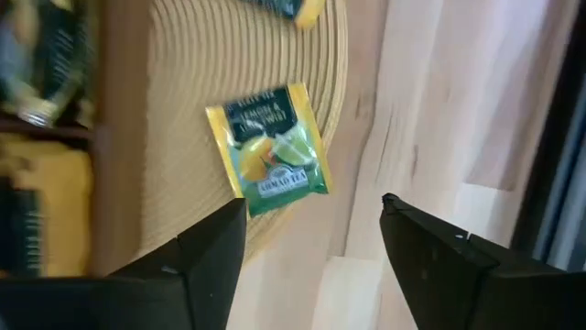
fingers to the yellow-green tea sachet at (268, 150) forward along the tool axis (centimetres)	8.9
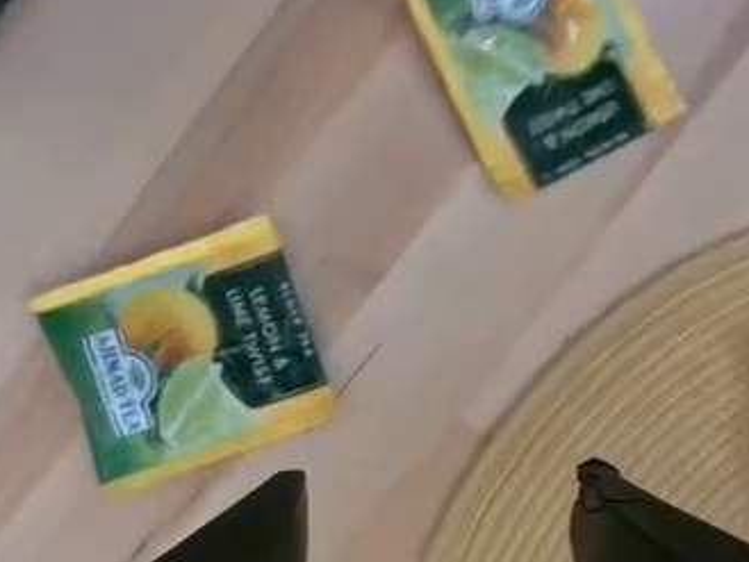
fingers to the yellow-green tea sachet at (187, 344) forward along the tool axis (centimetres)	11.8
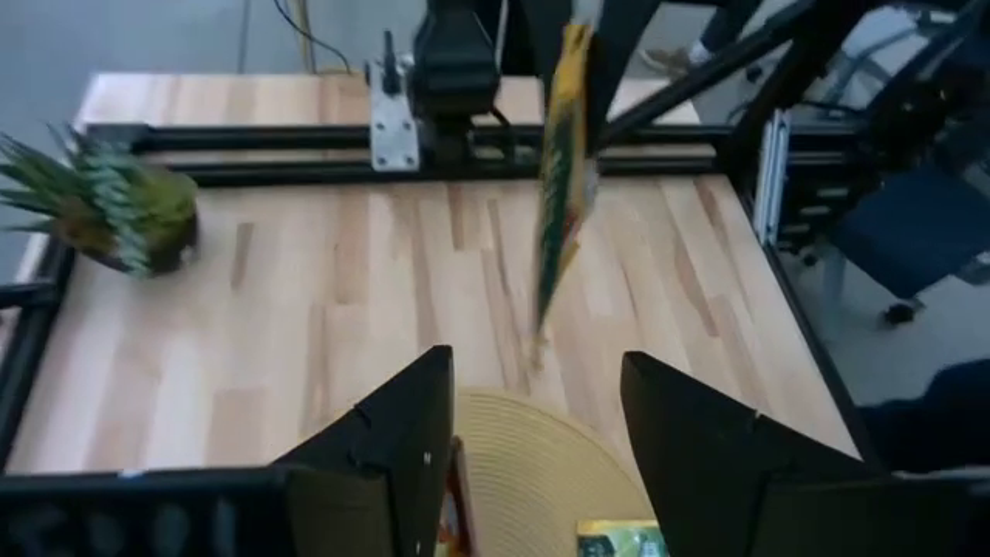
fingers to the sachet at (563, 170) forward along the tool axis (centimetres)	2.6
